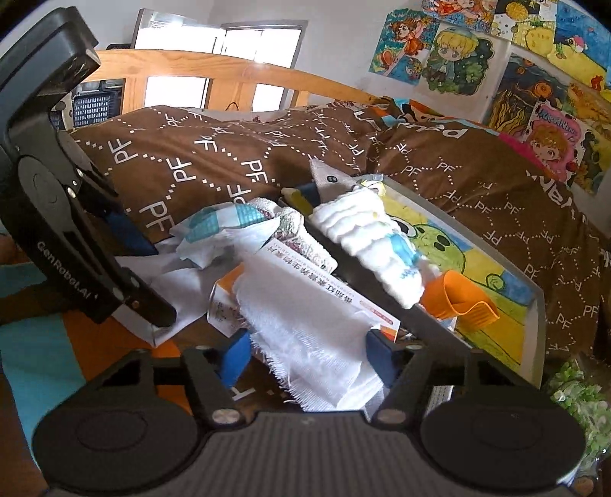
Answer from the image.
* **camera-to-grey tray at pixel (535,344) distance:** 263 millimetres.
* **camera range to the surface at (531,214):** 455 millimetres.
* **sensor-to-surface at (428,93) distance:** 944 millimetres.
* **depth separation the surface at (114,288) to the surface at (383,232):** 145 millimetres.
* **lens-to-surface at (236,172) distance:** 327 millimetres.
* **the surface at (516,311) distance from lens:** 340 millimetres.
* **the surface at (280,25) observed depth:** 1269 millimetres.
